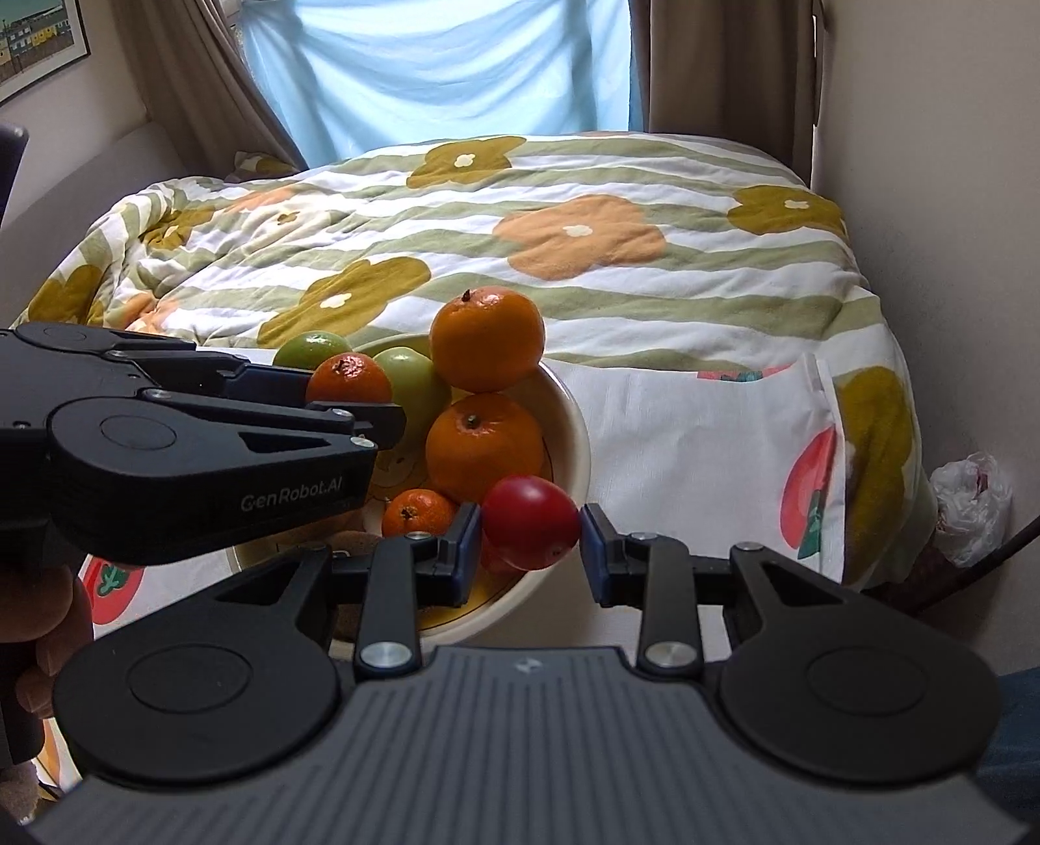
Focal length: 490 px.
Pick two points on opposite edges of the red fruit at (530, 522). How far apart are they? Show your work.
Actual size: about 2.8 cm
Edges: (529, 476), (532, 570)
Size in pixels = sqrt((532 - 529)^2 + (570 - 476)^2) = 94 px
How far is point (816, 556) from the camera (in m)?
0.164
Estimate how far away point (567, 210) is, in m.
0.815
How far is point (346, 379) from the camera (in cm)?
18.0
